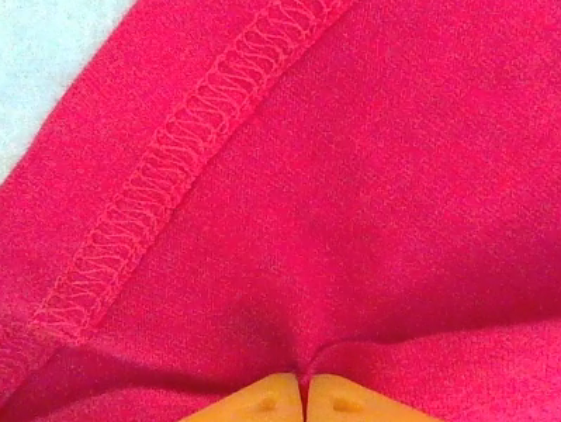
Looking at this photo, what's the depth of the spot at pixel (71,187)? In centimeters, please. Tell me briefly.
The distance between the lens and the spot at pixel (71,187) is 9 cm.
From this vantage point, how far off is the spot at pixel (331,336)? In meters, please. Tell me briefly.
The range from the camera to the spot at pixel (331,336) is 0.09 m.
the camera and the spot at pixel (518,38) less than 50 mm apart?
No.
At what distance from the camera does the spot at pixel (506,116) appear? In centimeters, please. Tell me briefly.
The estimated depth of the spot at pixel (506,116) from the camera is 8 cm.
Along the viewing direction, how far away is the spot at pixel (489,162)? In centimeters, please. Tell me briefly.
The camera is separated from the spot at pixel (489,162) by 8 cm.
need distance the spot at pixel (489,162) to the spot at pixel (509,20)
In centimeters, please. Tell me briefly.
The spot at pixel (489,162) and the spot at pixel (509,20) are 2 cm apart.
